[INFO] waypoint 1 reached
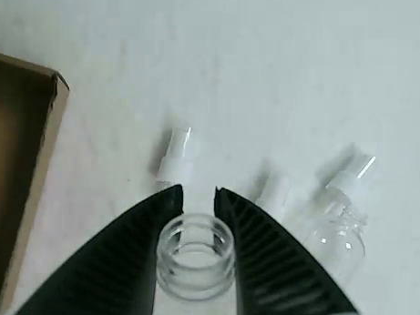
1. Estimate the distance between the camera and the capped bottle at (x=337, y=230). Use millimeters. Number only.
328
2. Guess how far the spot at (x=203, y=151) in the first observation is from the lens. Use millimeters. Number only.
313
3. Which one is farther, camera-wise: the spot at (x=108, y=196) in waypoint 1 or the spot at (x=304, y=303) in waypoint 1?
spot at (x=108, y=196) in waypoint 1
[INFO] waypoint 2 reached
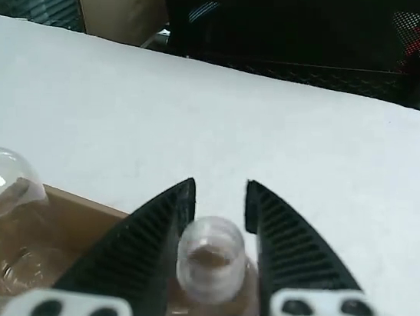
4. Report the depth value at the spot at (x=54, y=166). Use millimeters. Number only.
281
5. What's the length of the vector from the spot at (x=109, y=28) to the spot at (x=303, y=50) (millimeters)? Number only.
786
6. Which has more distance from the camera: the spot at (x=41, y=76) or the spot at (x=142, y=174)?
spot at (x=41, y=76)
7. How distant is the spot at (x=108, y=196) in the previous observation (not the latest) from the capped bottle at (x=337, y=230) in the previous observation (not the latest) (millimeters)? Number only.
181
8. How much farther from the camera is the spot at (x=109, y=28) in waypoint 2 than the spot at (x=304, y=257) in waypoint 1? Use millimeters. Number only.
1023
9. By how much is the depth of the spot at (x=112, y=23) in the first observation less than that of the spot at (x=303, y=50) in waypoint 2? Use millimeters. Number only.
241
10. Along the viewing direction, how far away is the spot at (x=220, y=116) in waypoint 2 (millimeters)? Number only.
350
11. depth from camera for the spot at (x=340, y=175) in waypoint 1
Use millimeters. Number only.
331
